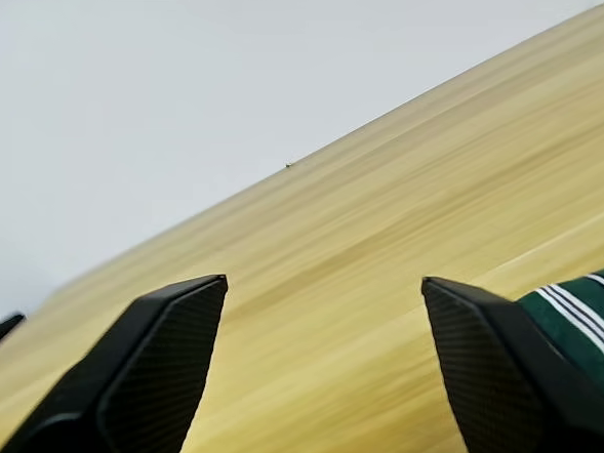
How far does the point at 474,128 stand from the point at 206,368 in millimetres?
479

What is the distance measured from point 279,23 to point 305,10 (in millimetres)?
52

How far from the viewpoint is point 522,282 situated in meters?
0.190

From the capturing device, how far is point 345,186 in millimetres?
471

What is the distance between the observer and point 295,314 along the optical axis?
263mm

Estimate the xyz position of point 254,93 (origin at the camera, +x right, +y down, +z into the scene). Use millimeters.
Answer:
(-94, -265, 654)

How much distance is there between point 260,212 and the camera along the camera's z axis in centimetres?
53.0

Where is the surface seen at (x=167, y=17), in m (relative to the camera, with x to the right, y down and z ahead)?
(-0.233, -0.361, 0.581)

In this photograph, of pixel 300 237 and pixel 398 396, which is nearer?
pixel 398 396

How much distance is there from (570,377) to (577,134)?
0.372 m

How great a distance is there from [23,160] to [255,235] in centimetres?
52.8

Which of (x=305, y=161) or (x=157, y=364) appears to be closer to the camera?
(x=157, y=364)

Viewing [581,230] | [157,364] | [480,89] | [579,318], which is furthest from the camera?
[480,89]

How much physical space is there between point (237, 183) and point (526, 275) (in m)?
0.615

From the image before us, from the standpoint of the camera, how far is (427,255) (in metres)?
0.253

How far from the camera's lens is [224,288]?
0.322 ft

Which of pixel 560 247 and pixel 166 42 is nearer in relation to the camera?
pixel 560 247

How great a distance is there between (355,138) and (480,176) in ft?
1.247

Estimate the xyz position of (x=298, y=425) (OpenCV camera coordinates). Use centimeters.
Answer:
(-0.2, 11.7, 17.4)

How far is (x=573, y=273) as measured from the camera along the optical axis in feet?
0.595

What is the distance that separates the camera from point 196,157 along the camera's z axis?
68.5 cm

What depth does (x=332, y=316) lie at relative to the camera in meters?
0.239

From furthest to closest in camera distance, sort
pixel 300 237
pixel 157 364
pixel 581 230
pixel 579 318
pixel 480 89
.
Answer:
pixel 480 89
pixel 300 237
pixel 581 230
pixel 579 318
pixel 157 364
